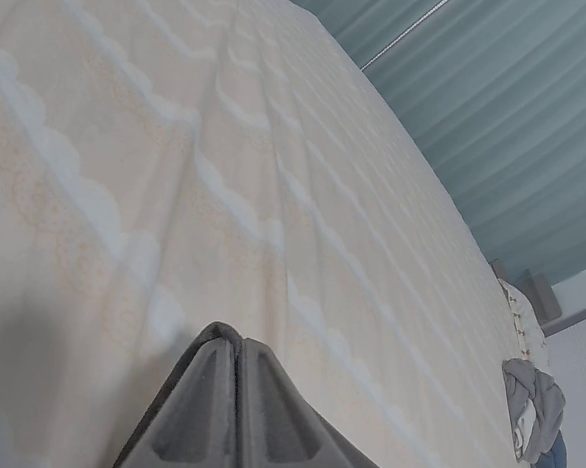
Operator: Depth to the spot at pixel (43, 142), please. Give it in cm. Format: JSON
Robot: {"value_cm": 9}
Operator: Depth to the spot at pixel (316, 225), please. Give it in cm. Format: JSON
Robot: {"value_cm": 23}
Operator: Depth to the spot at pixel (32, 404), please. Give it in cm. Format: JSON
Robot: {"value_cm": 6}
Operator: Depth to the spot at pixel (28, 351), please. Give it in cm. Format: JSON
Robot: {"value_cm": 7}
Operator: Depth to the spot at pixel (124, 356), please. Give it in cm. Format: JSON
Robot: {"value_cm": 9}
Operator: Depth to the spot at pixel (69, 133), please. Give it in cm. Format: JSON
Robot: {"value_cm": 10}
